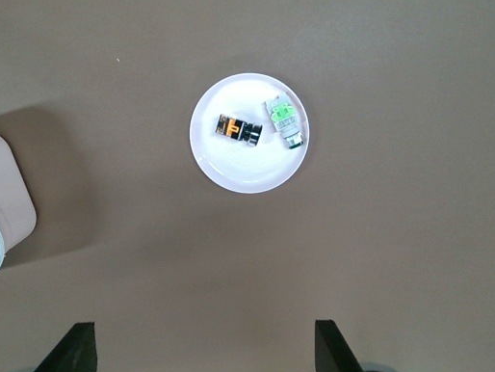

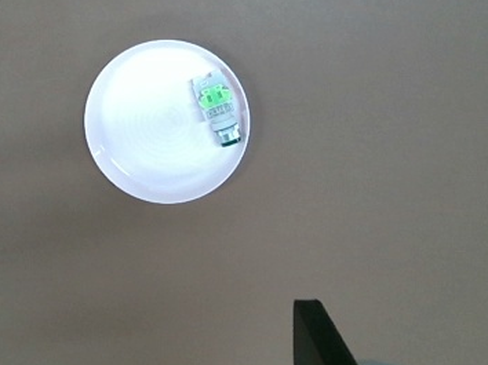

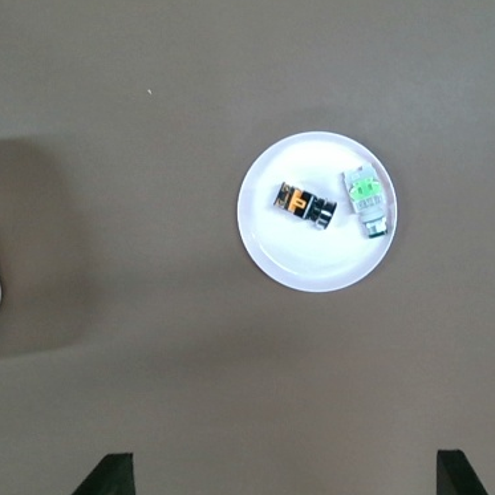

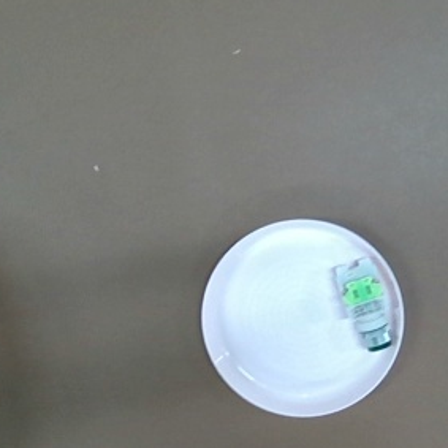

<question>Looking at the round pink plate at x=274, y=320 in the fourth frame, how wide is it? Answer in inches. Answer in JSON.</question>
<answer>{"answer_in": 7.3}</answer>
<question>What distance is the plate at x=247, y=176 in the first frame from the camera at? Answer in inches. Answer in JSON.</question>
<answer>{"answer_in": 23.7}</answer>
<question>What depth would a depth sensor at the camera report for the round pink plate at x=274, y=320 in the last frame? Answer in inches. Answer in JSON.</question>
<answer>{"answer_in": 22.5}</answer>
